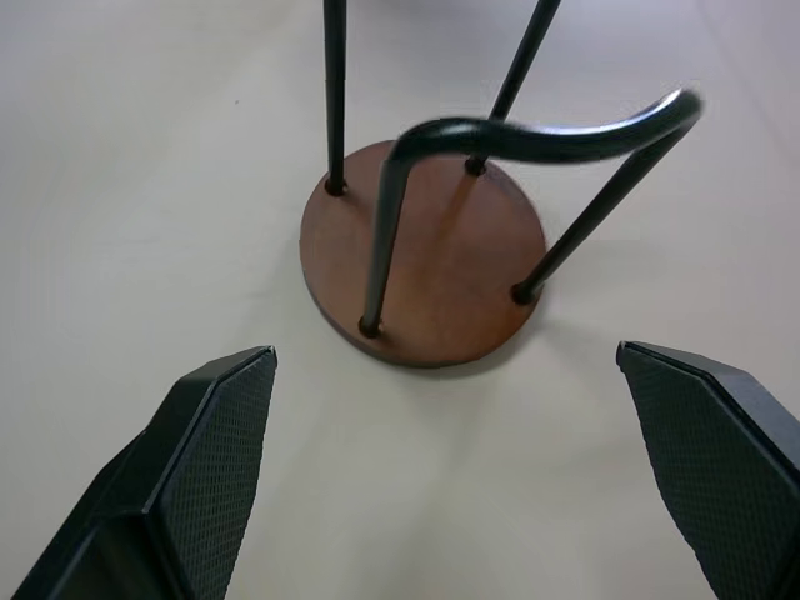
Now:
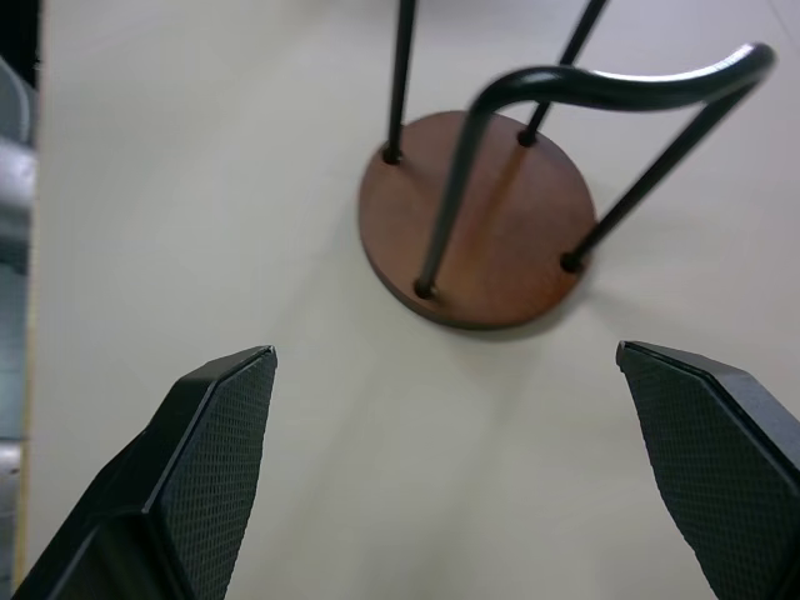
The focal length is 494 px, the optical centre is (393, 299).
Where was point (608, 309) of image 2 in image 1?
[561, 341]
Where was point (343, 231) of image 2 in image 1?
[286, 268]
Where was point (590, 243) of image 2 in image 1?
[541, 274]
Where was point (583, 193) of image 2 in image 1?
[533, 222]
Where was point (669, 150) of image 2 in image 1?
[607, 190]
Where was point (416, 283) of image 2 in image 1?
[361, 322]
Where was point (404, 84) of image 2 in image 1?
[341, 118]
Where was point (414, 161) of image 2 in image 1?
[359, 192]
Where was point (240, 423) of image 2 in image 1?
on the gripper
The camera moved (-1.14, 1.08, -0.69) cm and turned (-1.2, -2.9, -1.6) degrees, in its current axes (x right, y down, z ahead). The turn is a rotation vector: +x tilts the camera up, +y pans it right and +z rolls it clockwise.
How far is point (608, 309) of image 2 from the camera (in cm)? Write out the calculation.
Same point in image 1: (561, 341)
Lens distortion: small
Corrected for the turn = (561, 341) rotated by (1.2, 2.9, 1.6) degrees = (588, 336)
Parallax in y = 336 - 309 = 27 px
Pixels from centre = 336 - 299 = 37 px
Depth = (focal length * move down - pixels from centre * move ahead) / parallax = (494 * 1.08 - 37 * (-0.69)) / 27 = (533.52 - (-25.53)) / 27 = 559.05 / 27 = 20.7 cm
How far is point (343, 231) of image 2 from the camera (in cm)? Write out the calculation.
Same point in image 1: (286, 268)
Lens distortion: small
Corrected for the turn = (286, 268) rotated by (1.2, 2.9, 1.6) degrees = (313, 255)
Parallax in x = 313 - 343 = -30 px
Pixels from centre = 313 - 393 = -80 px
Depth = (focal length * move right - pixels from centre * move ahead) / parallax = (494 * (-1.14) - (-80) * (-0.69)) / (-30) = (-563.16 - 55.2) / (-30) = -618.36 / (-30) = 20.6 cm
